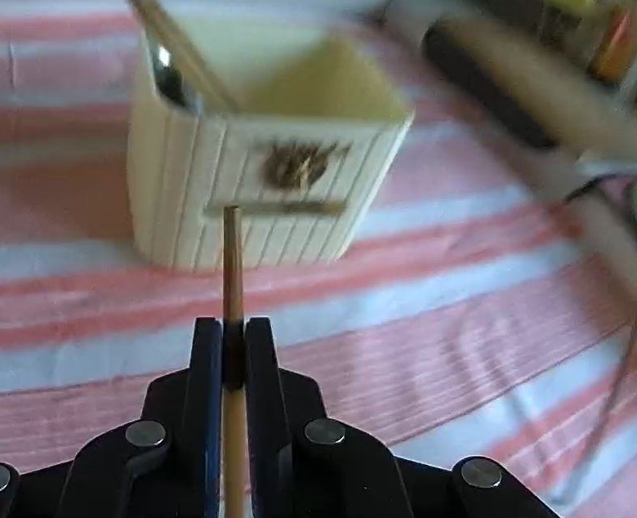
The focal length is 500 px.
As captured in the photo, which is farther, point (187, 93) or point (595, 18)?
point (595, 18)

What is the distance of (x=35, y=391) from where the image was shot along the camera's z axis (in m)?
0.24

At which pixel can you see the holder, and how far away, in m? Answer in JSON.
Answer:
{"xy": [273, 188], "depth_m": 0.294}

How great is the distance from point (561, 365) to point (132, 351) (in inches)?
13.22

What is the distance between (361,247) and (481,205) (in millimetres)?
164

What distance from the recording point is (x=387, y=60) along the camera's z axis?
0.66 m

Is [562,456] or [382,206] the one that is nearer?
[562,456]

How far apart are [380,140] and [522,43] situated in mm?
595

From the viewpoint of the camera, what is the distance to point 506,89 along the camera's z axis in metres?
0.58

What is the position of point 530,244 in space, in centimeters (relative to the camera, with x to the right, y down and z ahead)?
(21.5, -1.0, 47.8)

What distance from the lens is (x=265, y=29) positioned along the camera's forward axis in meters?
0.34

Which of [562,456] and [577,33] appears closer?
[562,456]

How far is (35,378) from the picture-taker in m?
0.25

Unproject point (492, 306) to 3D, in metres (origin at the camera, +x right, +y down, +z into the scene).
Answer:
(0.147, 0.042, 0.407)

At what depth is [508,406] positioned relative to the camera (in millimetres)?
345

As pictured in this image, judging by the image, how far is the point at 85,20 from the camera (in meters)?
0.51

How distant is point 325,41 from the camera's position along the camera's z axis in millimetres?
363

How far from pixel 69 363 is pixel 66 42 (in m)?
0.39
